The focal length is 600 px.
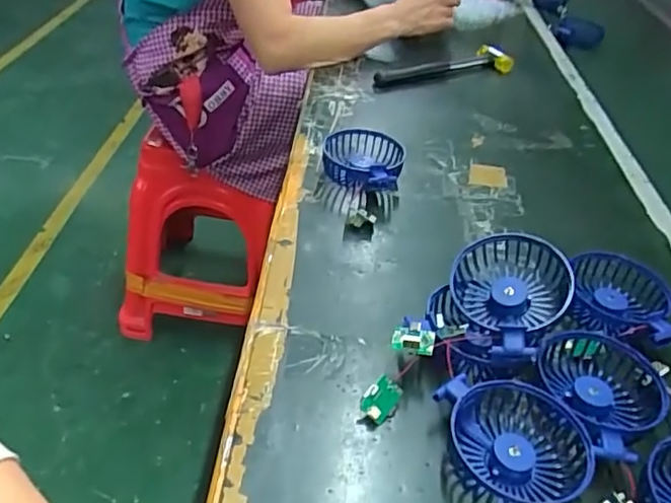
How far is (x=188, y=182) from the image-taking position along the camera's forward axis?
43.39 inches

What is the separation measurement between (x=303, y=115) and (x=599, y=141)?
0.36m

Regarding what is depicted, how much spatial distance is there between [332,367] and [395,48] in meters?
0.67

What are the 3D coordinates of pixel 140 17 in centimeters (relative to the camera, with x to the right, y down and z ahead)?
(-29.3, -35.1, 90.8)

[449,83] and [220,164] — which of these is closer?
[449,83]

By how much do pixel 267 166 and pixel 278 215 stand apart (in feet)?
1.66

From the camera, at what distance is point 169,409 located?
120.4 centimetres

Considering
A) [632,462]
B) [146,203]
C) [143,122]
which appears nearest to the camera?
[632,462]

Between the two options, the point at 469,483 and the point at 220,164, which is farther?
the point at 220,164

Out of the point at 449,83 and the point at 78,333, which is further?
the point at 78,333

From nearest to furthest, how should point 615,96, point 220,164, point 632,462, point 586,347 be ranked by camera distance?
point 632,462 → point 586,347 → point 220,164 → point 615,96

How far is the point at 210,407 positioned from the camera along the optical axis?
119.9cm

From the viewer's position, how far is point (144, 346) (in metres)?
1.32

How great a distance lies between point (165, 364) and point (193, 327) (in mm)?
96

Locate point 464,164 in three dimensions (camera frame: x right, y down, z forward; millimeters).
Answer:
(150, -100, 701)

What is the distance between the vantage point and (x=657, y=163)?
1.72m

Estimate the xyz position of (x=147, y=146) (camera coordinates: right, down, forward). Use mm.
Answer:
(-331, -185, 1065)

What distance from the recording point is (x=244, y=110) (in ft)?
3.32

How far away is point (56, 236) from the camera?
147.9 centimetres

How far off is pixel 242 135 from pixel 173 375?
1.755 feet

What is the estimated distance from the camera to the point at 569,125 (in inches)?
32.12

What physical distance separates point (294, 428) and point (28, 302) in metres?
1.20

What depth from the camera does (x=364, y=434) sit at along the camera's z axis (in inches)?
16.22
